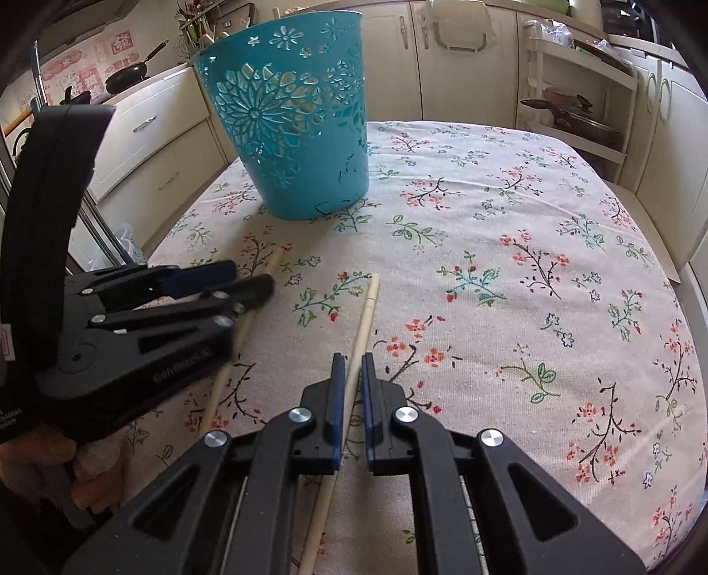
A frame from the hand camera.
Taking depth into account, what's the distance between point column 204, row 319 and point column 188, row 249? Roughly is fine.
Answer: Approx. 161 mm
Taking depth into account, what's the distance between point column 478, row 457 and point column 528, row 278? Roughly is fine.
Answer: Approx. 123 mm
Taking depth into account, what's the distance between point column 553, row 387 and point column 372, row 156? Roughly is fine.
Answer: Approx. 269 mm
Compute the depth of point column 204, row 319 in camera coordinates. Roughly is fine.
Answer: Approx. 100 mm
How far is point column 372, row 156 from me, looking through this camera? Roughly is fine.
Answer: Approx. 268 mm
